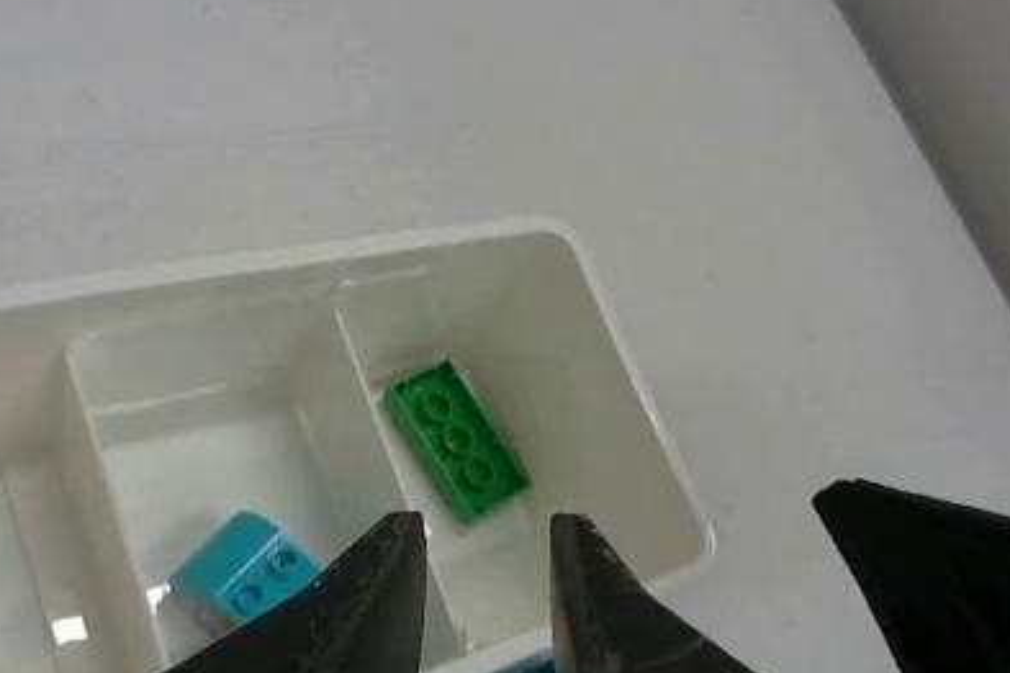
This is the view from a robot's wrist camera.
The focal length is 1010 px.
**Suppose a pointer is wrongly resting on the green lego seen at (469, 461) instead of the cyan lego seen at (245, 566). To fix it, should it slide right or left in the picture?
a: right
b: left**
b

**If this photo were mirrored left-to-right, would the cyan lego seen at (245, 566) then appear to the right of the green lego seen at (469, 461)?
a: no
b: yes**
b

